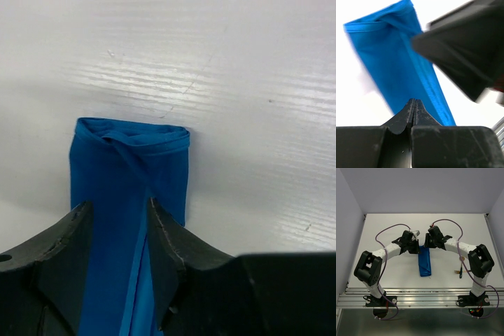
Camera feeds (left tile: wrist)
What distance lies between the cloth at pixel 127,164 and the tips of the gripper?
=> About 0.045 metres.
